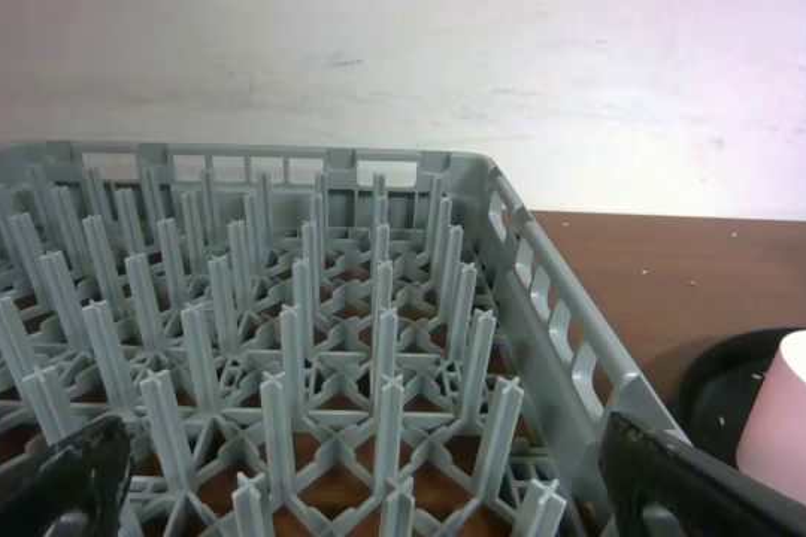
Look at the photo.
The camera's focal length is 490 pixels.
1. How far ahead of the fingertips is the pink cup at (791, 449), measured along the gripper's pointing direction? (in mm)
109mm
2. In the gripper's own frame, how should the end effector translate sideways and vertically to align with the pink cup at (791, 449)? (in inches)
8.5in right / 4.6in down
